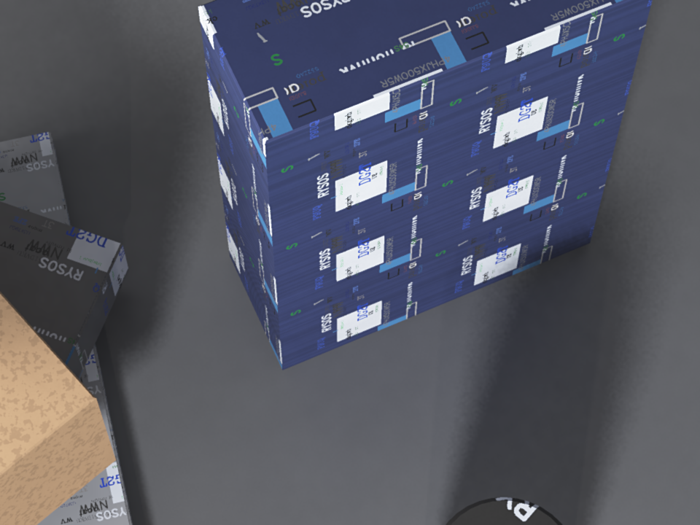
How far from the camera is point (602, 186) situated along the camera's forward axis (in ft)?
3.04

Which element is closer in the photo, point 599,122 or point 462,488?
point 599,122

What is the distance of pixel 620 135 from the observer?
100.8 centimetres

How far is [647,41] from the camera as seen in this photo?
3.378 ft

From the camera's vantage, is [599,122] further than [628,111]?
No

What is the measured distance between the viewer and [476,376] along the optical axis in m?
0.96

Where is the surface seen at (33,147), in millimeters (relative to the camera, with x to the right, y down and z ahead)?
(-151, -55, 988)

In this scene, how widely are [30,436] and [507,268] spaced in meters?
0.26

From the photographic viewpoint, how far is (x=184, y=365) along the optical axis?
0.96 metres

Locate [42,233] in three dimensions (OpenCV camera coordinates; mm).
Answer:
(-139, -13, 938)

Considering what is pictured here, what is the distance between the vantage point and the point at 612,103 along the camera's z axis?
85.2cm

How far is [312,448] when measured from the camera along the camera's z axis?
0.94 m

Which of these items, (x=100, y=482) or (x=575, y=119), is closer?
(x=575, y=119)

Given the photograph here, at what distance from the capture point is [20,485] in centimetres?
83.4

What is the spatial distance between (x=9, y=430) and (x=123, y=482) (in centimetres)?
12.2

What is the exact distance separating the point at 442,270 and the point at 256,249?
9.6 cm

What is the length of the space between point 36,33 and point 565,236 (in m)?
0.28
